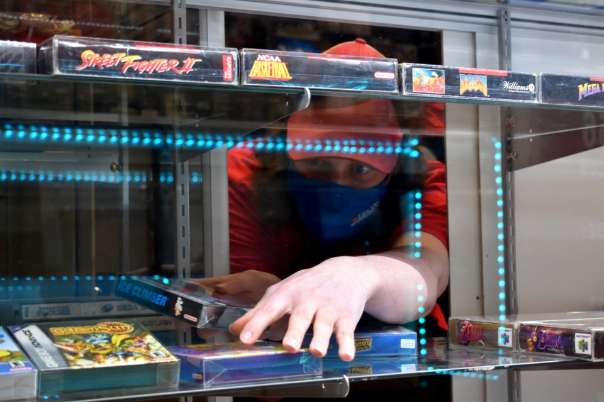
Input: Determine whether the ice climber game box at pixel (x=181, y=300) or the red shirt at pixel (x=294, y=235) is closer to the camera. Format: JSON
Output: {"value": "ice climber game box"}
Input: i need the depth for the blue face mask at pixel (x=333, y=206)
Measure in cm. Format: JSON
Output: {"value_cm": 166.4}
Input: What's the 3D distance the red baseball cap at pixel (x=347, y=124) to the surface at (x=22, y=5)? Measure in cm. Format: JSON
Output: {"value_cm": 52.3}
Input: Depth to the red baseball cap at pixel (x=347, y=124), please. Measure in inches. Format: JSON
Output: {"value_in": 63.8}
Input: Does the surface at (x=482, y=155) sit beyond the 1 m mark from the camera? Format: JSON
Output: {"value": true}
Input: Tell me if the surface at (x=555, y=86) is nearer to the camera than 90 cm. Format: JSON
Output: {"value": false}
